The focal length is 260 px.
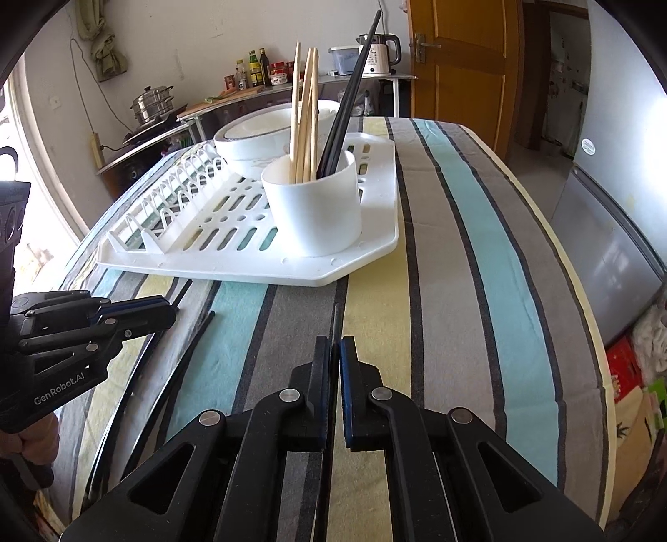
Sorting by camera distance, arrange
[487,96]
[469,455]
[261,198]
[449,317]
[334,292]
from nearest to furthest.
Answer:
[469,455], [449,317], [334,292], [261,198], [487,96]

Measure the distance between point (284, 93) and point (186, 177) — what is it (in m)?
1.283

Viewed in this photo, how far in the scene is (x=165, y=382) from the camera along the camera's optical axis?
0.146m

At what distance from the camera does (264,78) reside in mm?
1151

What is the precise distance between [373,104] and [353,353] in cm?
166.6

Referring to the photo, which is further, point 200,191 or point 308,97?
point 200,191

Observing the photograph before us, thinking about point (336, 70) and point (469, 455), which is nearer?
point (469, 455)

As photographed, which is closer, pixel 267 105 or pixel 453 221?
pixel 453 221

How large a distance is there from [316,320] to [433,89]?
1.499 meters

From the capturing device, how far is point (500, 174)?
0.273m

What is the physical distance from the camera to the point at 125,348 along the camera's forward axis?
6.54 inches

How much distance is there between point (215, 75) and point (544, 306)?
184.1cm

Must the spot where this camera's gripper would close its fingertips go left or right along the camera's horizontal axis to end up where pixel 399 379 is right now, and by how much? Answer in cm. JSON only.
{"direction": "right", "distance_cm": 3.8}

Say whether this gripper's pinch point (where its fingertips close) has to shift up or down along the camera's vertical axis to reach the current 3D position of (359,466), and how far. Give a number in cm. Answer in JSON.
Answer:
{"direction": "down", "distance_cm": 6.1}

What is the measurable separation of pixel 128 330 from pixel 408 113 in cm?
156.2

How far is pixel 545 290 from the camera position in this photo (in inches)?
6.18

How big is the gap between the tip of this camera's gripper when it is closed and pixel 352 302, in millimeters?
52

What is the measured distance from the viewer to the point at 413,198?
0.247 m

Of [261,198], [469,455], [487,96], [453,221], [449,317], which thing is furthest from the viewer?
[487,96]

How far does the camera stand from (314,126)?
0.587ft

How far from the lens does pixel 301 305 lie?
7.00 inches

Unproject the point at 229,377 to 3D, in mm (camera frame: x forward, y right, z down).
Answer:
(147, -65, 62)

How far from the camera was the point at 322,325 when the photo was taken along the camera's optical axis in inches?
6.55

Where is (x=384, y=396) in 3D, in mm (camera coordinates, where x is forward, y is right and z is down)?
(76, 17, 37)

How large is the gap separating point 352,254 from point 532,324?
14.5 cm

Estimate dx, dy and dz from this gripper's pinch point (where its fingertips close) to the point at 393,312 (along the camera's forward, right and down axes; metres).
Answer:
(0.038, 0.040, -0.015)

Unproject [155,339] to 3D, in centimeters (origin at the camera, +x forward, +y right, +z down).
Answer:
(17.0, -14.3, 4.8)
